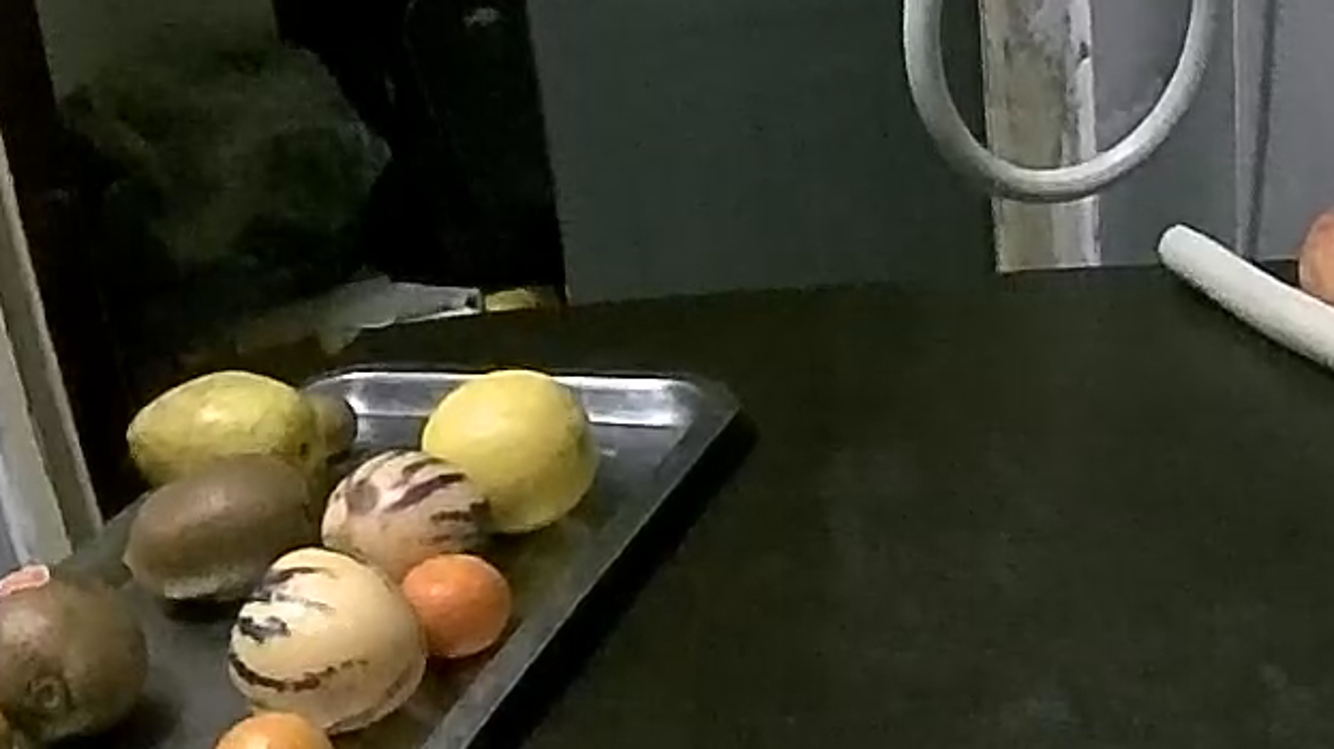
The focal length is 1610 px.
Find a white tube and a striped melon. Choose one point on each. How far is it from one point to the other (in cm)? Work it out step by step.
White tube: at (1305, 324), depth ≈ 60.4 cm
Striped melon: at (330, 643), depth ≈ 42.3 cm
Difference in the image plane ≈ 35.0 cm
Depth difference = 60.4 - 42.3 = 18.1 cm
Straight-line distance = √(difference in the image plane² + depth difference²) = √(35.0² + 18.1²) = 39.4 cm
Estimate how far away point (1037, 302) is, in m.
0.694
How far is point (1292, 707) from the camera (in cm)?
42.0
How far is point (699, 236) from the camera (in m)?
1.374
